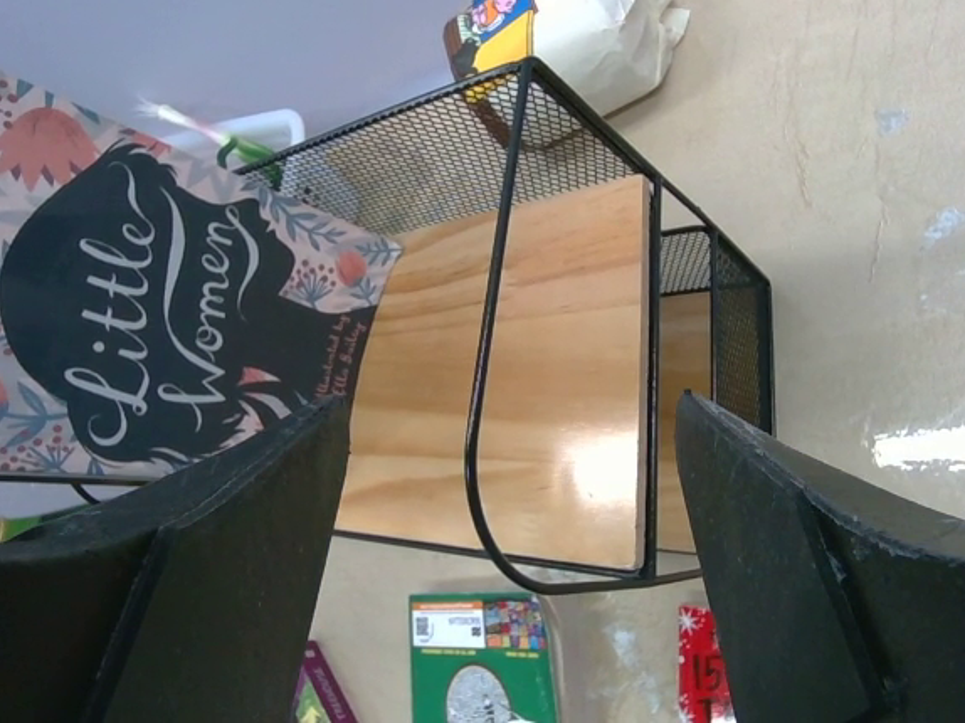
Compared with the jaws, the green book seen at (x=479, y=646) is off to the left.
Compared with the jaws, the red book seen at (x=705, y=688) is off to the right.
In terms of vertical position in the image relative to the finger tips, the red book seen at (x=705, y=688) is further down.
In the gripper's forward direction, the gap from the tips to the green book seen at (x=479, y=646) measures 3.3 centimeters.
